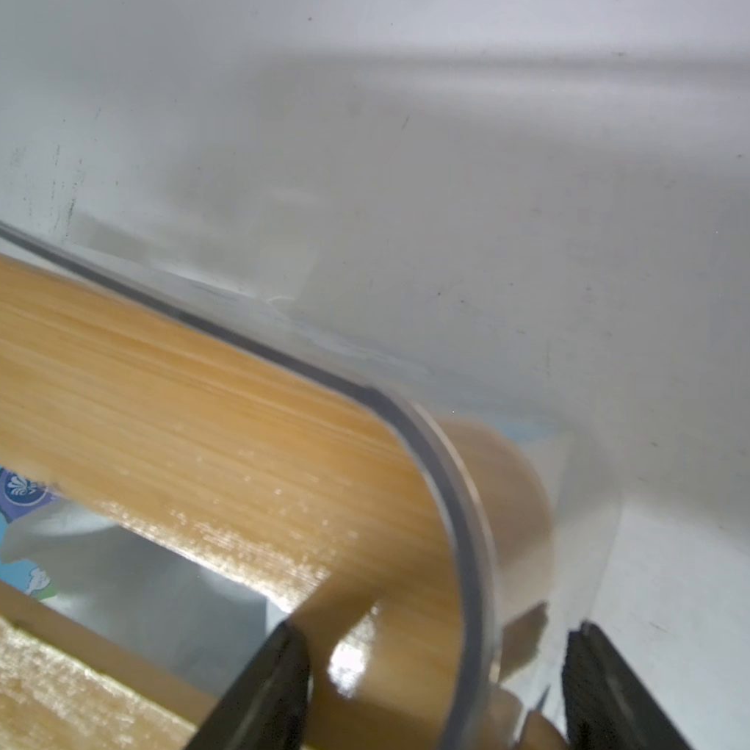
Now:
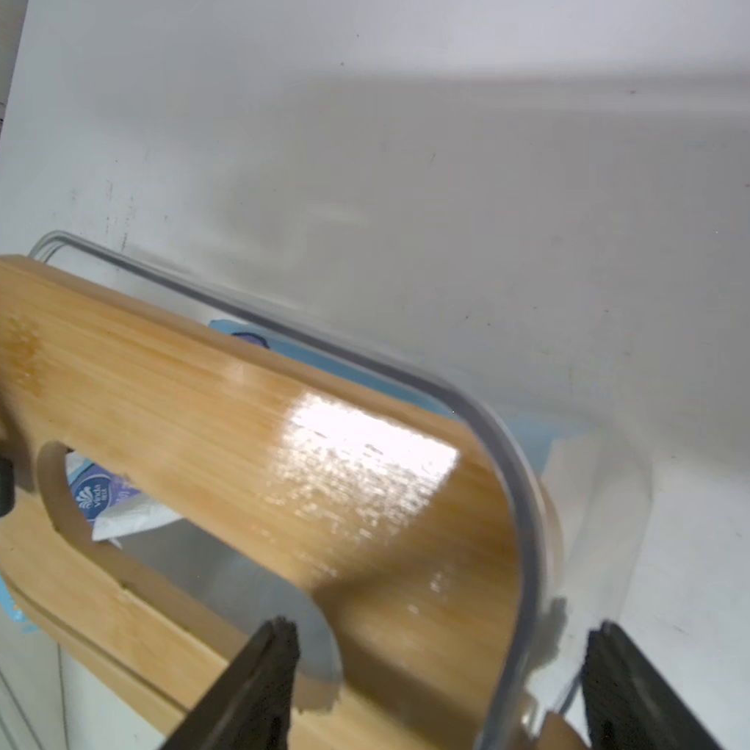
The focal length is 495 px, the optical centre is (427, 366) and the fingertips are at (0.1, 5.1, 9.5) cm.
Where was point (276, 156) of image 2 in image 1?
[232, 125]
